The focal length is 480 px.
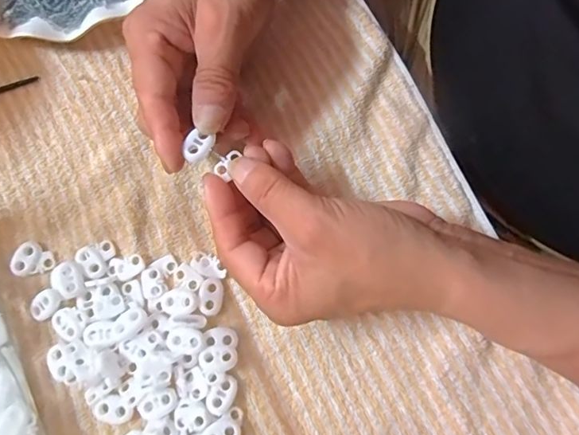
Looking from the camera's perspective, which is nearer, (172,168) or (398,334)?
(172,168)

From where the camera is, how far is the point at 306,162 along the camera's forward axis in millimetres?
314

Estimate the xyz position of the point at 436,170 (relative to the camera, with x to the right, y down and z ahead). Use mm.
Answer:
(97, -32, 314)

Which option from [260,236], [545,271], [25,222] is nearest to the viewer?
[545,271]

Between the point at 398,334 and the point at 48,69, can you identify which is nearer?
the point at 398,334

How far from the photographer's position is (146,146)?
0.318 metres

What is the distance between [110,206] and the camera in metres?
0.311

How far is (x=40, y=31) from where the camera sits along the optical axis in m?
0.313

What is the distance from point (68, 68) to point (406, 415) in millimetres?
318

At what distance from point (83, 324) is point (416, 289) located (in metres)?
0.199

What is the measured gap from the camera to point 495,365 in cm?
29.1

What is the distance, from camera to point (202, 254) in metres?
0.302

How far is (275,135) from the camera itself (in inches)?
12.54

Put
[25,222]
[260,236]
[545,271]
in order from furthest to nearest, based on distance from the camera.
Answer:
[25,222] > [260,236] > [545,271]

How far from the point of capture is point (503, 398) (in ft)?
0.947

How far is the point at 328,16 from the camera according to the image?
33.6 cm

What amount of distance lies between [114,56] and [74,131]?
6.0 centimetres

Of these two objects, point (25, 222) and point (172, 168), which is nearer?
point (172, 168)

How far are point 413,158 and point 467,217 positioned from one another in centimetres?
5.0

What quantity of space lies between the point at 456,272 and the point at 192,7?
0.192 metres

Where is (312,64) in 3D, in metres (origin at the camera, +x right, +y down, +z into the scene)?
(0.016, -0.109, 0.332)

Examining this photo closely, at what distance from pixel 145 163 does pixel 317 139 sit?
11.7cm

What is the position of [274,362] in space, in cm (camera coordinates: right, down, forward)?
(-0.9, 8.7, 29.4)
